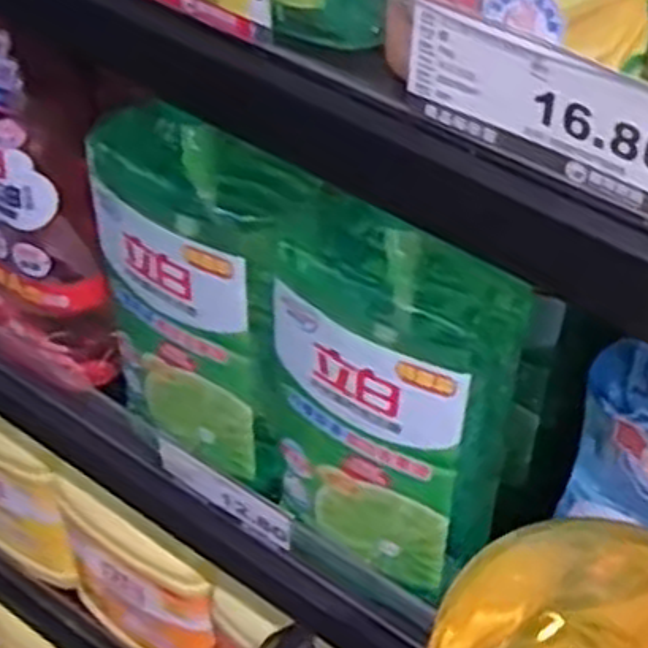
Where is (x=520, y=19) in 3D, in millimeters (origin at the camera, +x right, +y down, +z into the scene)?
(59, -90, 312)

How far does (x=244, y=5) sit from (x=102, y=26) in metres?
0.329

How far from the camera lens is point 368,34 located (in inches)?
14.30

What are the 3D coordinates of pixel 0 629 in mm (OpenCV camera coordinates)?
(-304, 291, 1049)

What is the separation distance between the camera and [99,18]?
0.657 m

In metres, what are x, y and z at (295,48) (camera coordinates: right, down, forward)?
(-0.009, -0.095, 0.373)

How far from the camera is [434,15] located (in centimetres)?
31.8

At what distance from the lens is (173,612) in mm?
754

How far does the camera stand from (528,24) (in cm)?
31.2

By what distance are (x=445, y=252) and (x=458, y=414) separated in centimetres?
6.8

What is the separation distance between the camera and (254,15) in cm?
36.6

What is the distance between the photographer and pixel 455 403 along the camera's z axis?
44.3 cm

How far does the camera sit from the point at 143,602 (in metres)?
0.767

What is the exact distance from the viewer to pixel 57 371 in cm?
67.1
